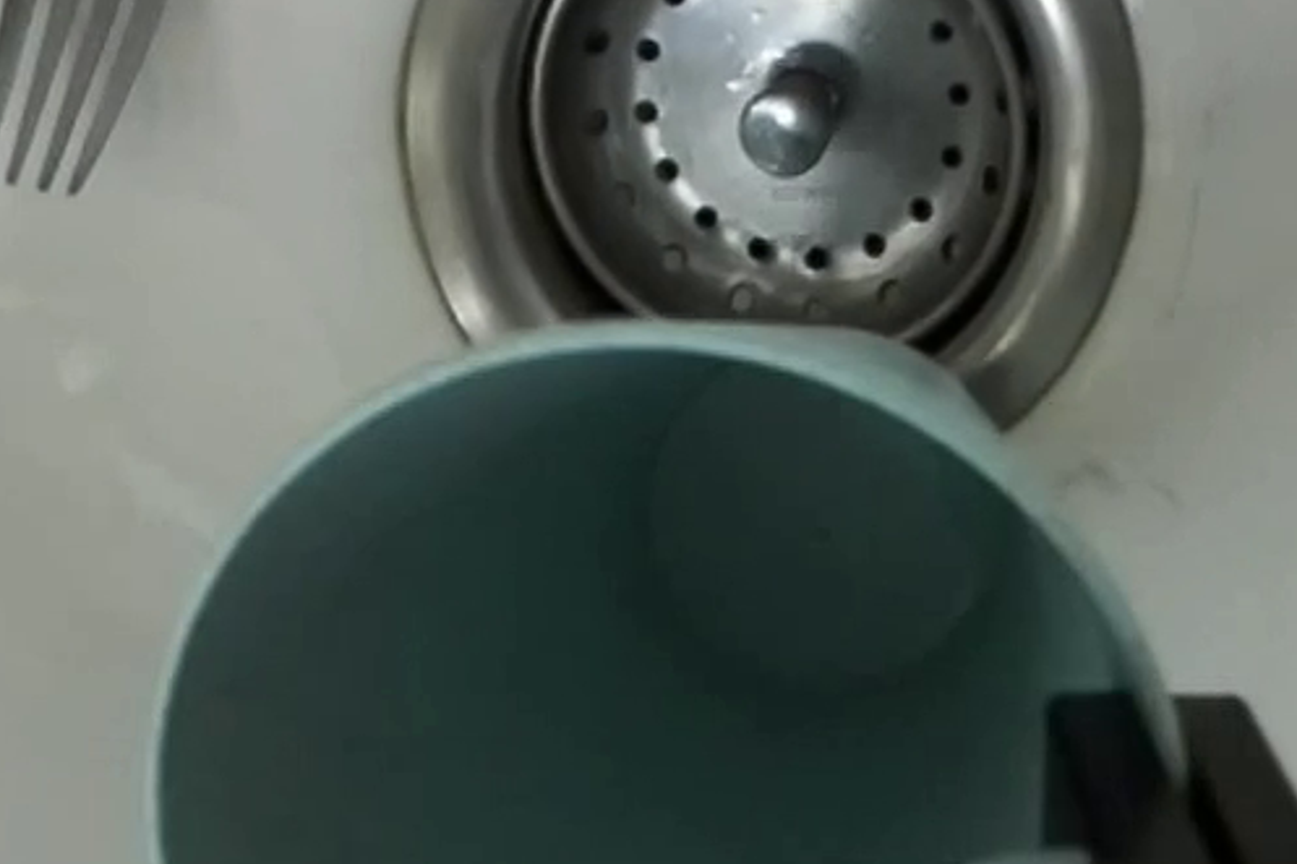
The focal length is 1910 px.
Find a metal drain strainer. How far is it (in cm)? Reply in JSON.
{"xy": [781, 103], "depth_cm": 30.6}
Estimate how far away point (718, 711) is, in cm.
28.3
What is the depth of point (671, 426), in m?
0.284
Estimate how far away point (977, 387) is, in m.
0.308
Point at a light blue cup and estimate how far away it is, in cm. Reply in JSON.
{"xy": [643, 632], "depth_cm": 27.8}
